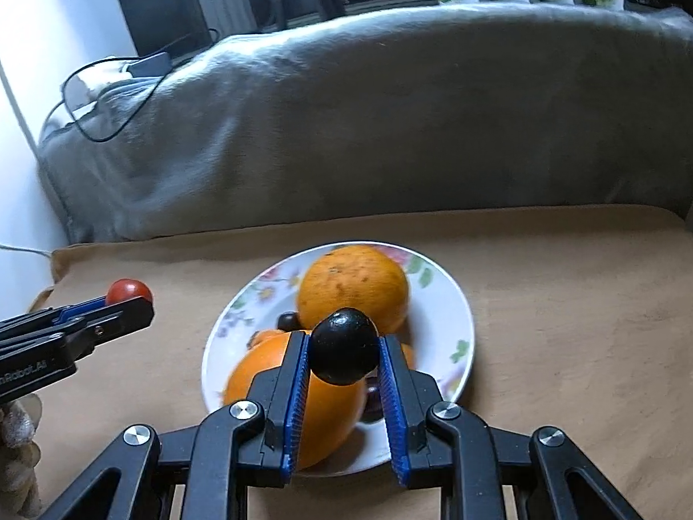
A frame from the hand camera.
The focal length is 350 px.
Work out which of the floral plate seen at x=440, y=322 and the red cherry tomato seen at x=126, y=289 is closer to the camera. the red cherry tomato
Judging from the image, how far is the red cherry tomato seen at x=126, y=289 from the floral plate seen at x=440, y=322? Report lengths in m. 0.194m
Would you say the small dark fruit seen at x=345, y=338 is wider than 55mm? no
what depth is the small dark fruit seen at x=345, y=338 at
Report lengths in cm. 11.3cm
